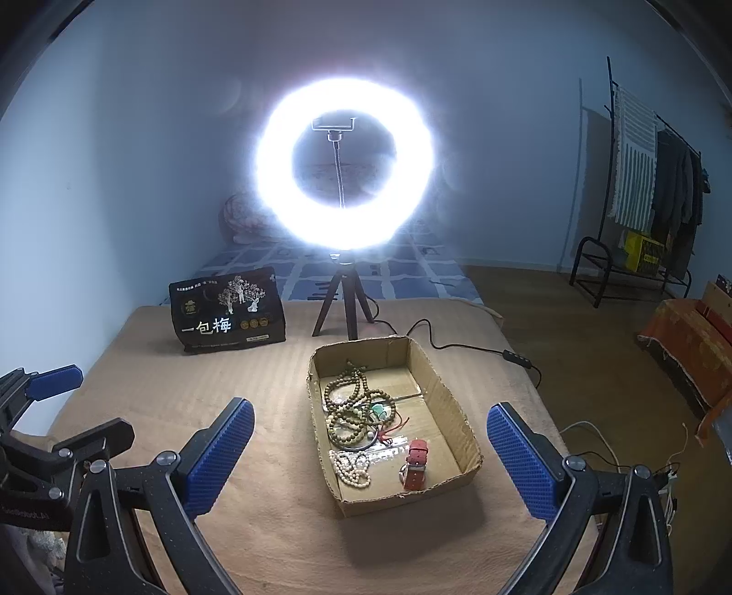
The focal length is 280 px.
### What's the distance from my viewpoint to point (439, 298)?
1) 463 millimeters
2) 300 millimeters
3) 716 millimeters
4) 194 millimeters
3

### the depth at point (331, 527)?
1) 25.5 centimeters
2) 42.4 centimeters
1

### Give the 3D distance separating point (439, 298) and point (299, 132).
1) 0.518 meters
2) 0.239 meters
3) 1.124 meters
1

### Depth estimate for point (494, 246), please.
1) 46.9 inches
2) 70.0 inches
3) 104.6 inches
2

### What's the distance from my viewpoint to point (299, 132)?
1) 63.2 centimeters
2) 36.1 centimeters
2

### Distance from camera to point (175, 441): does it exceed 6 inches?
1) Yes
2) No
1

